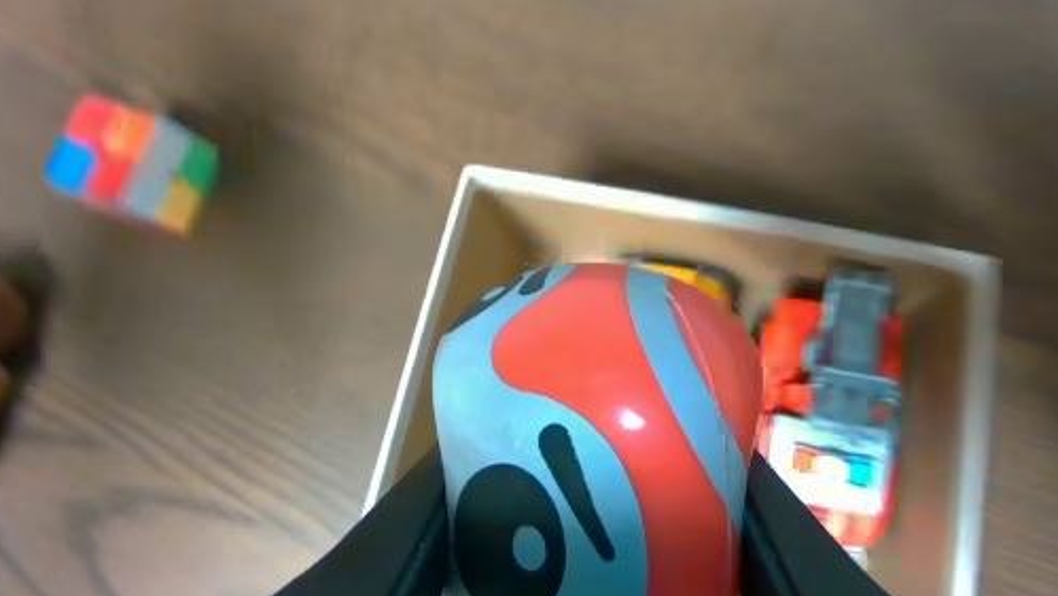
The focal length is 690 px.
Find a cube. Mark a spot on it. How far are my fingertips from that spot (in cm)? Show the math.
Where the fingertips would meet: at (588, 489), depth ~ 9.5 cm
Cube: at (132, 164), depth ~ 34.0 cm
Ahead = object depth - fingertip depth = 34.0 - 9.5 = 24.5 cm
Right of the fingertips ~ -22.7 cm
Down from the fingertips ~ -7.1 cm
Distance = sqrt(ahead**2 + right**2 + down**2) = sqrt(24.5**2 + (-22.7)**2 + (-7.1)**2) = 34.1 cm
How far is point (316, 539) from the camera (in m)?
0.326
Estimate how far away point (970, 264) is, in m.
0.224
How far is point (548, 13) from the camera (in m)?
0.391
